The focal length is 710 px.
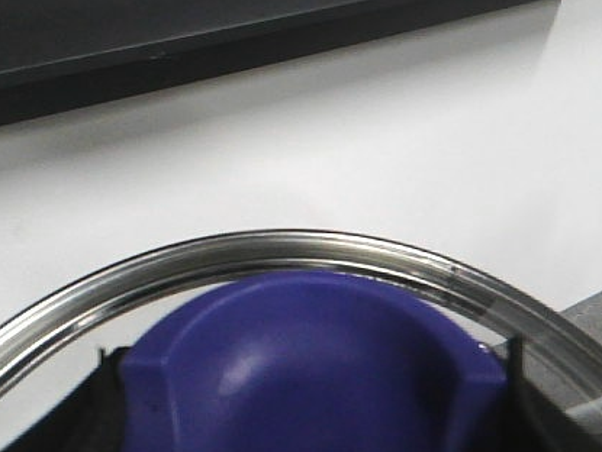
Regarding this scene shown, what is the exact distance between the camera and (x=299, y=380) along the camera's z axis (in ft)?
0.371

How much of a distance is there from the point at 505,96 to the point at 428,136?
6.6cm

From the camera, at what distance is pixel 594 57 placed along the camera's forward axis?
50.9 centimetres

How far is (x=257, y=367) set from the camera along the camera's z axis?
0.369ft

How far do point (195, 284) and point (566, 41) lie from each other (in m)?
0.399

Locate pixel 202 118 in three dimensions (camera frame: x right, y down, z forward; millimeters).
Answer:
(-52, -57, 372)

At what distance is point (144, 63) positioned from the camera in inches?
10.93

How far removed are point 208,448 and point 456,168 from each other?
1.325 ft

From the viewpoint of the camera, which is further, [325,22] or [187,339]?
[325,22]

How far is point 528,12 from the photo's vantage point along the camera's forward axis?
46.1 cm

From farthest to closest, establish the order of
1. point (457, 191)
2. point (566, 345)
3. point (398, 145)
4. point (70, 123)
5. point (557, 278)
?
point (557, 278) > point (457, 191) > point (398, 145) > point (70, 123) > point (566, 345)

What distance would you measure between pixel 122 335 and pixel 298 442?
0.307 m

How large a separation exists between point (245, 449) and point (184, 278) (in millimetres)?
77

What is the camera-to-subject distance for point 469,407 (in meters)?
0.103

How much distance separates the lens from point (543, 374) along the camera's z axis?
16.9 centimetres

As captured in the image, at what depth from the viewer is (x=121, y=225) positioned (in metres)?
0.374

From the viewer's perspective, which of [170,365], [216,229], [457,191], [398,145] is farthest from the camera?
[457,191]

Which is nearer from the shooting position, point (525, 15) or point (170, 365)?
point (170, 365)

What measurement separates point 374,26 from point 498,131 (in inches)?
7.54

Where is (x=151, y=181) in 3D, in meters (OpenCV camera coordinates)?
(-0.078, -0.023, 0.372)

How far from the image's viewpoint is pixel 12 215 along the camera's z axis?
34.2 centimetres

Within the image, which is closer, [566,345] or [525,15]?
[566,345]

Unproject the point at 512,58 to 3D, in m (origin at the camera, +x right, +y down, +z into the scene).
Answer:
(0.141, -0.111, 0.470)
